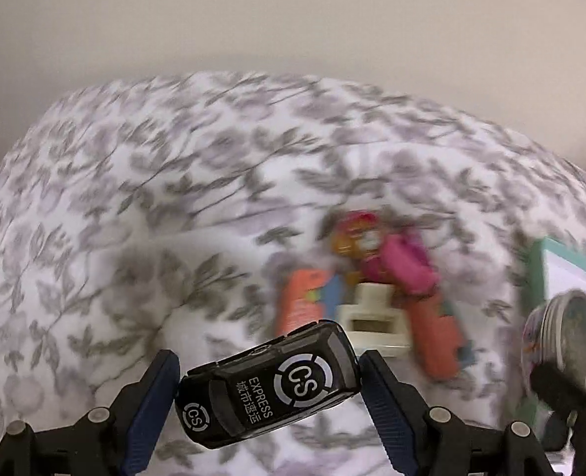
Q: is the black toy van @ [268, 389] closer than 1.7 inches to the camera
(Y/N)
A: N
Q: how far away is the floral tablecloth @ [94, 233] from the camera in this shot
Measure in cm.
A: 27.6 centimetres
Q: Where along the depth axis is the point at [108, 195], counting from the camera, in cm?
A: 30.5 centimetres
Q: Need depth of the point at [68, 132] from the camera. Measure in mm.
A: 397 millimetres
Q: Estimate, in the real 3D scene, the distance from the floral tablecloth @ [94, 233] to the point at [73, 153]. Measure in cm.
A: 19.1 centimetres
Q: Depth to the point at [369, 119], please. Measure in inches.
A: 14.2 inches
